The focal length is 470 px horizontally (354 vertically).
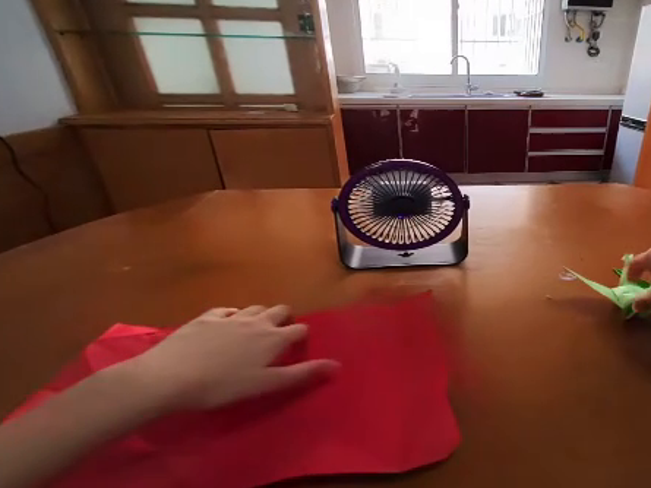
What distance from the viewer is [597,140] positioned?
9.551 ft

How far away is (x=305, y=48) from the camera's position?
1860mm

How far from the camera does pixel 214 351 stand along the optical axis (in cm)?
34.2

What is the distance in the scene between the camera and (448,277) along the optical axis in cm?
55.5

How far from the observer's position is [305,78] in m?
1.91

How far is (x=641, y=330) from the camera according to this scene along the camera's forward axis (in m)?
0.39

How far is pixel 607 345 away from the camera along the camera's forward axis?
38.6 cm

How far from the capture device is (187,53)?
2104 mm

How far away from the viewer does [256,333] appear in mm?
368
